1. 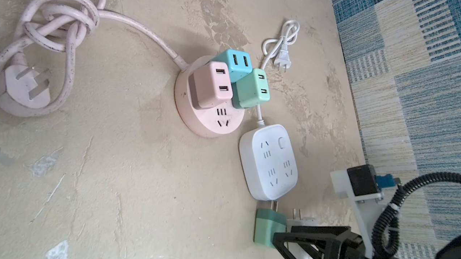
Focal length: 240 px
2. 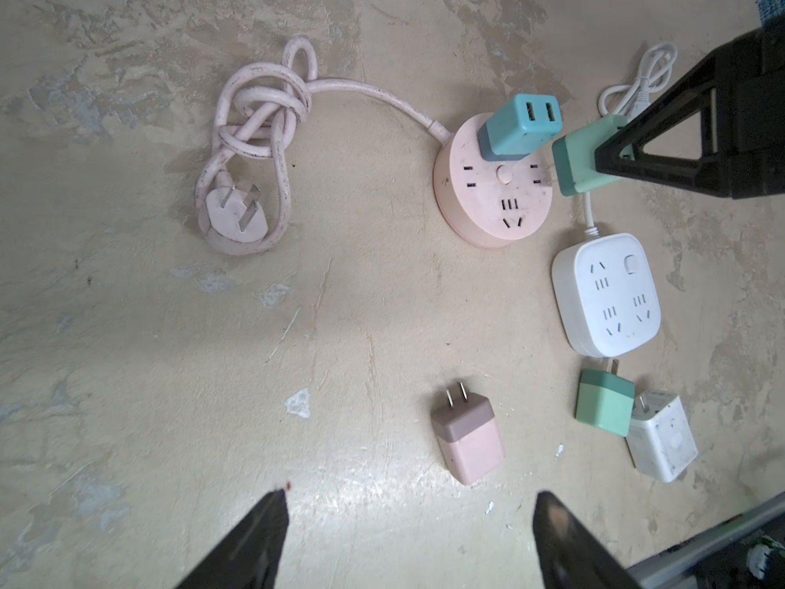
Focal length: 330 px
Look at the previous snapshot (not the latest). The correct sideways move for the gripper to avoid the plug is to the right.
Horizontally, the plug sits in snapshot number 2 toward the right.
